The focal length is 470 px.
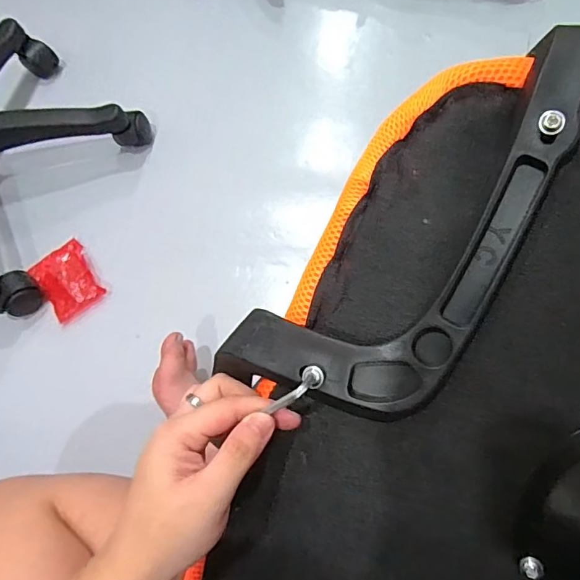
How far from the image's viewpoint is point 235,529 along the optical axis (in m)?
0.314

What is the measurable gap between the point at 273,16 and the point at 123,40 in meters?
0.270

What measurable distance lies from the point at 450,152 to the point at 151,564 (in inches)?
10.69

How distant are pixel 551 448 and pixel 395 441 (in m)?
0.088

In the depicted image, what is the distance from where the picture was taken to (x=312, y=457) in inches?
11.73

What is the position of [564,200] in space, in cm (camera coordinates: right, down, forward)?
(15.4, -5.0, 24.4)

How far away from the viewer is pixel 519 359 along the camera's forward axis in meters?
0.256

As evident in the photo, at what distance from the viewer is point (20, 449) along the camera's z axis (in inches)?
24.57

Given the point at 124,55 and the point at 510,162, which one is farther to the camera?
the point at 124,55

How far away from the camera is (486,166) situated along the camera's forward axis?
25.5cm

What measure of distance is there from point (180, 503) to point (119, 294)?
0.480 metres

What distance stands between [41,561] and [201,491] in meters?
0.203

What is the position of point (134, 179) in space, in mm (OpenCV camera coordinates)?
(-230, -168, 750)

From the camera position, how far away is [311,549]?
0.302 m

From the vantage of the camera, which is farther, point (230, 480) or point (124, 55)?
point (124, 55)

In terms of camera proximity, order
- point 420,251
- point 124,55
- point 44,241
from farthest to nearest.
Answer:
point 124,55 → point 44,241 → point 420,251

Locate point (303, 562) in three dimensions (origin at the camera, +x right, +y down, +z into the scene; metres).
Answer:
(0.010, 0.172, 0.303)

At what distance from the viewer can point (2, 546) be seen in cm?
37.2

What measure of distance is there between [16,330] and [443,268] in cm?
62.2

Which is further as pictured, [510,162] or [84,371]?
[84,371]

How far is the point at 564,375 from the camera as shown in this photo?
24.6 cm

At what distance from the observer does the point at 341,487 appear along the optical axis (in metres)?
0.292

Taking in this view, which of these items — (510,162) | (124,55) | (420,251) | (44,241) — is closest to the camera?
(510,162)
